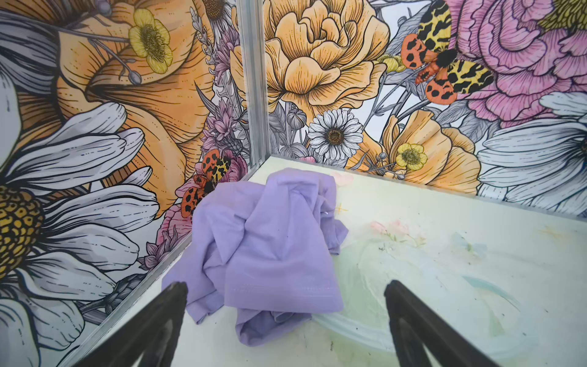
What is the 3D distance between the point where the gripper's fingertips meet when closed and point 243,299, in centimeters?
13.8

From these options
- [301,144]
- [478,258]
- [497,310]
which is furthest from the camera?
[301,144]

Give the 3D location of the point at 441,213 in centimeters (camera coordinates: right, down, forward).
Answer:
(27.6, 6.1, 36.5)

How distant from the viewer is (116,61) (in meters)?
0.235

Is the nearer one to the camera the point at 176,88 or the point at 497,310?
the point at 497,310

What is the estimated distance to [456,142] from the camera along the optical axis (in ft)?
1.314

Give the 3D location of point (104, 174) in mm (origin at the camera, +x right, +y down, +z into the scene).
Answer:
(-217, -2, 246)

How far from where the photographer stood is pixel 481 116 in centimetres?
36.7

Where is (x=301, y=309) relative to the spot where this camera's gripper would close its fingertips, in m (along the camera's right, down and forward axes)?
(0.016, 0.071, 0.109)

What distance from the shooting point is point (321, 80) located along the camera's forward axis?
44.5 centimetres

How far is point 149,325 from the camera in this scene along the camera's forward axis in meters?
0.072

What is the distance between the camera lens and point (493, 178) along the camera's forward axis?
40.4 cm

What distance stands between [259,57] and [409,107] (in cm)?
32.8

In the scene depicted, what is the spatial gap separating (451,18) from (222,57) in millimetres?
388

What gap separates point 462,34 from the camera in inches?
12.92

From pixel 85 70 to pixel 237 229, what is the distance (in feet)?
0.717

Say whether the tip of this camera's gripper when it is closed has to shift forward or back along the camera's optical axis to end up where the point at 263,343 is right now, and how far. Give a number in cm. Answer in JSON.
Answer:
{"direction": "forward", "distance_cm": 12.1}

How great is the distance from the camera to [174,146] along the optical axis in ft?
1.076

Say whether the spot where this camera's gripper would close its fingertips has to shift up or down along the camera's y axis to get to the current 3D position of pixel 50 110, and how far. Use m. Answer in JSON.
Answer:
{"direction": "up", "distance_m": 0.109}

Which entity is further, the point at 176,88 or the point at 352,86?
the point at 352,86

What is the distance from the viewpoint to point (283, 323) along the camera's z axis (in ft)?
0.709

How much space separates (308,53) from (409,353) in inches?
18.23

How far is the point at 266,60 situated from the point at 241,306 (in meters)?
0.454

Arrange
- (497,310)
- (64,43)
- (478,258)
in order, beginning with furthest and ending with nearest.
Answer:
1. (478,258)
2. (497,310)
3. (64,43)

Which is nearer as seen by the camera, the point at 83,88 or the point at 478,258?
the point at 83,88

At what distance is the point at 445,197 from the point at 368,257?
0.760ft

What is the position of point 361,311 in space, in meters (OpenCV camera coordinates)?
(0.088, 0.147, 0.240)
